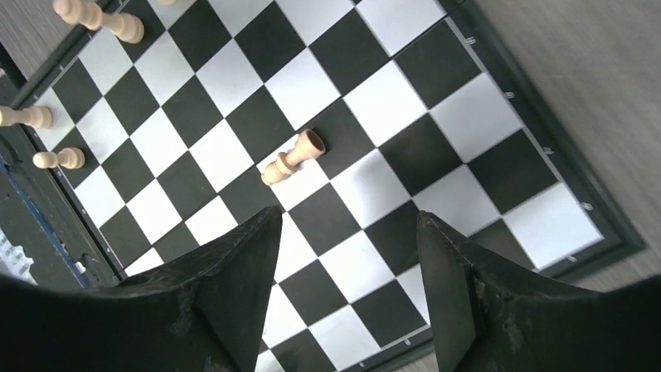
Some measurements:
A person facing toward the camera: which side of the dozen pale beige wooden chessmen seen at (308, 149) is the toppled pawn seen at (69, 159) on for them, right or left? right
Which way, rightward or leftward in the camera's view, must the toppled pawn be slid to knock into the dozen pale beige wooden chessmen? rightward
